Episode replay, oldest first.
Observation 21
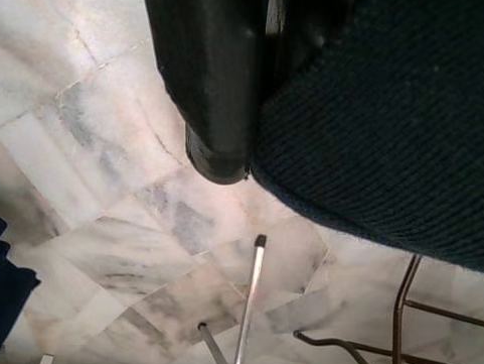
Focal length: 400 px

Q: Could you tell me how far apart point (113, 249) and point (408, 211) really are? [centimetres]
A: approximately 101.6 centimetres
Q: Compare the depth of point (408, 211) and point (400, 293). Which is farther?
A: point (400, 293)
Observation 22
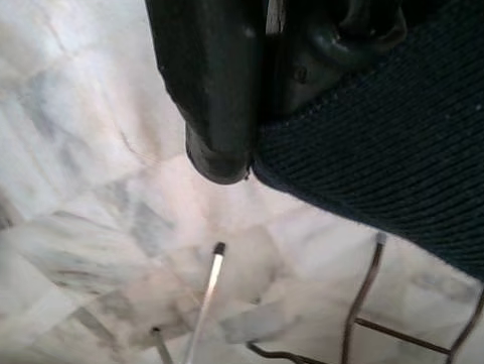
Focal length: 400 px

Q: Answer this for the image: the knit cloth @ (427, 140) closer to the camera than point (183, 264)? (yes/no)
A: yes
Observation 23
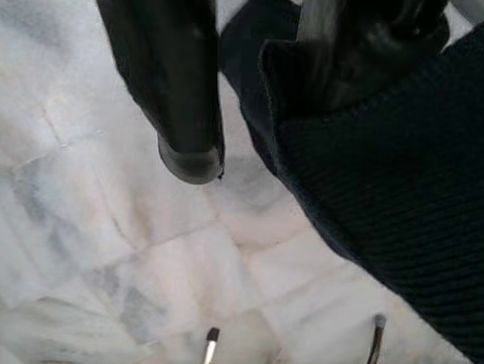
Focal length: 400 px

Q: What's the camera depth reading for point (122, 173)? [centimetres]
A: approximately 74.6 centimetres
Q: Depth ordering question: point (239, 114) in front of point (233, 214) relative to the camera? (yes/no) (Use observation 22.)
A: yes
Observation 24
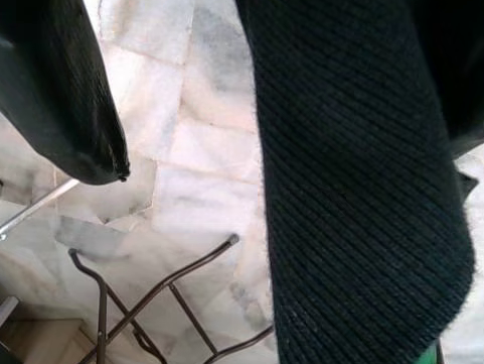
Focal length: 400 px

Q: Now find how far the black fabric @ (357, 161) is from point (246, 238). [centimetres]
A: approximately 102.3 centimetres
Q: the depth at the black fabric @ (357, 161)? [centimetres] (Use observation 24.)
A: approximately 6.9 centimetres
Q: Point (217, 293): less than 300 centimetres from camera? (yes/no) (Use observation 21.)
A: yes
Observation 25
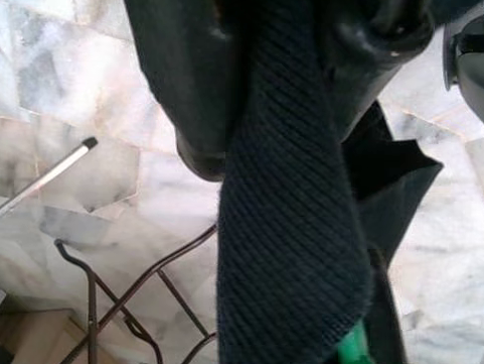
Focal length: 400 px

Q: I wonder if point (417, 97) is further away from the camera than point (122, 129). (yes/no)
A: no
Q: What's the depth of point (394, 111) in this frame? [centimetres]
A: approximately 85.6 centimetres
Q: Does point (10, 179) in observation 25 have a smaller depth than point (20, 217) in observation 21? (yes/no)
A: no
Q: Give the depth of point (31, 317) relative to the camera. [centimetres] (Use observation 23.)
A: approximately 86.9 centimetres
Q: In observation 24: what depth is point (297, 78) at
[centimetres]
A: approximately 7.1 centimetres
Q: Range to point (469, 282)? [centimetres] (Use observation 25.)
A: approximately 111.2 centimetres
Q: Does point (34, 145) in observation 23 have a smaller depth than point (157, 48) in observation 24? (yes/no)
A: yes
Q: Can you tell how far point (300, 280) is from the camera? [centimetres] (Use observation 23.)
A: approximately 89.2 centimetres
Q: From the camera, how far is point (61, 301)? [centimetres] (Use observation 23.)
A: approximately 85.8 centimetres
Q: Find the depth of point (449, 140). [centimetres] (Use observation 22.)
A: approximately 6.7 centimetres
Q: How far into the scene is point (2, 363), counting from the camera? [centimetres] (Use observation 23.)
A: approximately 92.8 centimetres
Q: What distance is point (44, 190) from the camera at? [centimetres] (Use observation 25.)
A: approximately 111.7 centimetres
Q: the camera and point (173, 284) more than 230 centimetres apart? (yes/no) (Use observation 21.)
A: no
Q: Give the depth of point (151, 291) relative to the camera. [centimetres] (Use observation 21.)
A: approximately 110.9 centimetres
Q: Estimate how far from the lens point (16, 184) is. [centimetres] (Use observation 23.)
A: approximately 73.2 centimetres
